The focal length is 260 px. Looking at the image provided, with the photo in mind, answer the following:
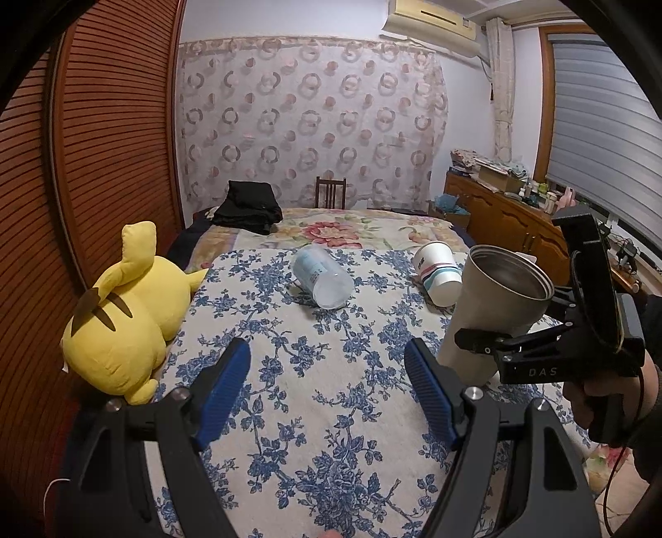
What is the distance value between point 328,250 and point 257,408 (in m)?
0.315

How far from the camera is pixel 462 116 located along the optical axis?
1.766m

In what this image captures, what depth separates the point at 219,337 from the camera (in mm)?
271

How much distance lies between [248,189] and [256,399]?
1.204 metres

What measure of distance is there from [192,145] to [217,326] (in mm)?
2052

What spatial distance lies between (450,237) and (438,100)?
55.39 inches

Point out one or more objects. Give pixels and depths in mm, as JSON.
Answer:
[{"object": "frosted translucent plastic cup", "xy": [320, 275], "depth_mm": 307}, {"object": "tall grey stainless-steel tumbler", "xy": [491, 306], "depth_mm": 162}, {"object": "yellow plush toy", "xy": [124, 314], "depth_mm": 404}, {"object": "blue-and-white floral cloth", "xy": [314, 414], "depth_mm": 203}]

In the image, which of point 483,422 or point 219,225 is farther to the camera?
point 219,225

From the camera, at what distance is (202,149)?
1717 millimetres

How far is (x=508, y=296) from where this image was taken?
0.493 feet

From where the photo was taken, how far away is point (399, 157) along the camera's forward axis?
1.953 meters

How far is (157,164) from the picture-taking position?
2.714ft

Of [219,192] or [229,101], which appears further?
[219,192]

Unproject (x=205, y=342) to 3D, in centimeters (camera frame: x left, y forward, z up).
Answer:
(14.2, 26.0, -7.8)

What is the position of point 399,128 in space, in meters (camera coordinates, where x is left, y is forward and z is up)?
(-0.589, 1.818, 1.228)

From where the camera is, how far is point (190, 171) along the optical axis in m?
1.796

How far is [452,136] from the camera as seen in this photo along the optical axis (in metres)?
1.882

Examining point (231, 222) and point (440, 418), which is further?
point (231, 222)
